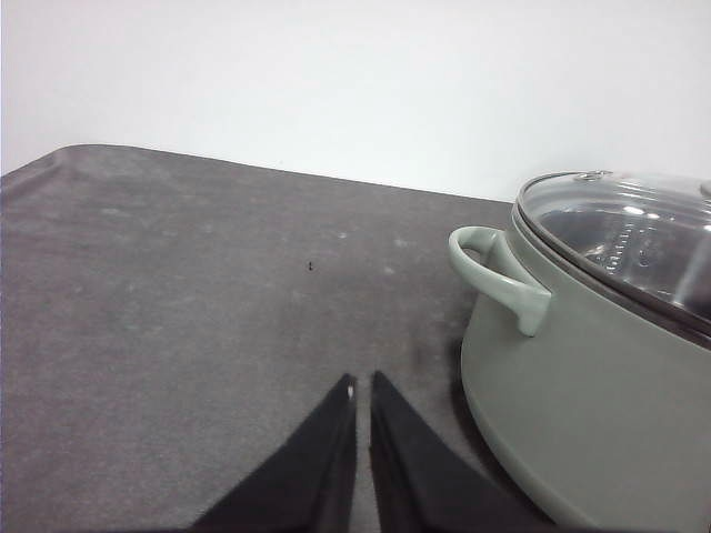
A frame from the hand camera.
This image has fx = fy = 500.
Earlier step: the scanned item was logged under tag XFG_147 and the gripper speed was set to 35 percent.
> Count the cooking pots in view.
One pot.
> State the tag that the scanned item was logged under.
XFG_147
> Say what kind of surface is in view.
It is a dark grey-brown, mottled flat surface.
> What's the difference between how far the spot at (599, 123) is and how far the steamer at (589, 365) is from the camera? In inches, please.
That's about 19.7 inches.
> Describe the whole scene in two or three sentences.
A grey-green pot with a clear, dark-rimmed lid and a looped side handle sits at the right, partly cut off by the edge of the photo. The rest of the dark, mottled surface is mostly bare, with a plain pale background behind it. The dark tips of a gripper reach in from the bottom.
